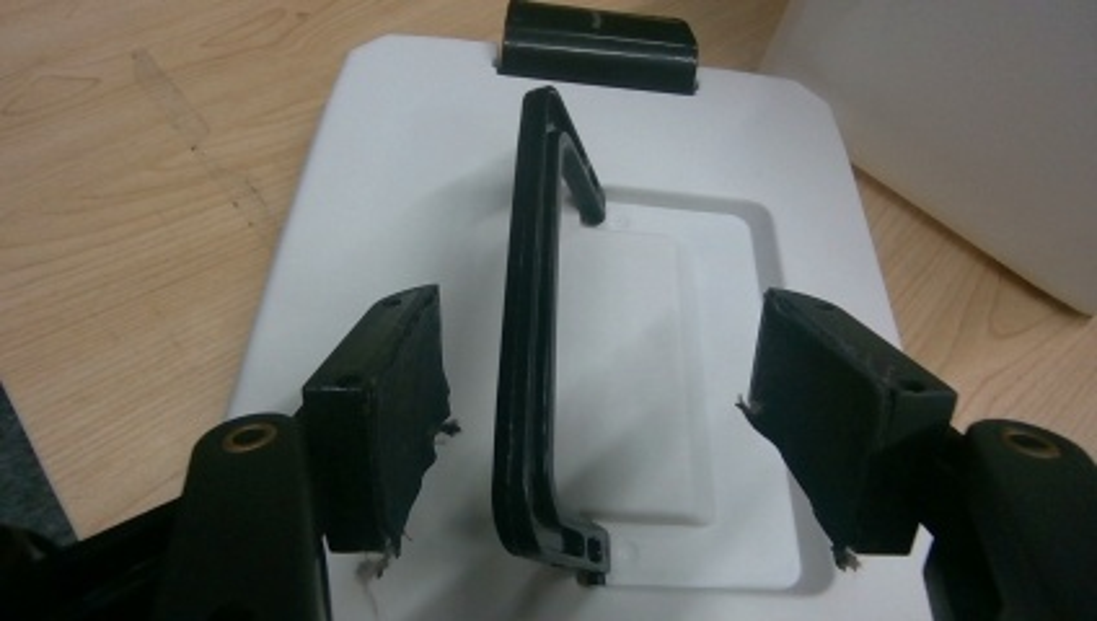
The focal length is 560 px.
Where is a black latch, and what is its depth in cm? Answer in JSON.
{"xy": [570, 45], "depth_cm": 19.4}
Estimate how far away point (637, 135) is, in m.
0.19
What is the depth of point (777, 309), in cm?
9.3
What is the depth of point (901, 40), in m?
0.18
